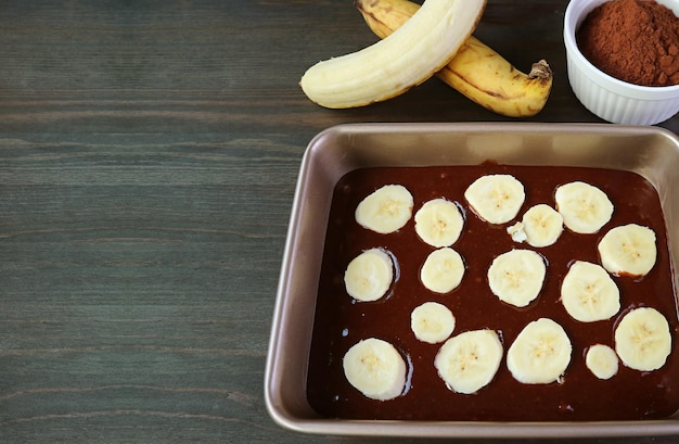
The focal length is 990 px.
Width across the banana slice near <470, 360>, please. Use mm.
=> 35 millimetres
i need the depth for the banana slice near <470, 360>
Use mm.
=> 497 millimetres
